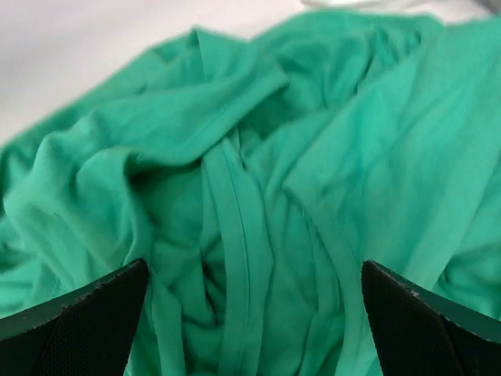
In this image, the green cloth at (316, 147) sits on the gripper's right.
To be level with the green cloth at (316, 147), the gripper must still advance 5 centimetres.
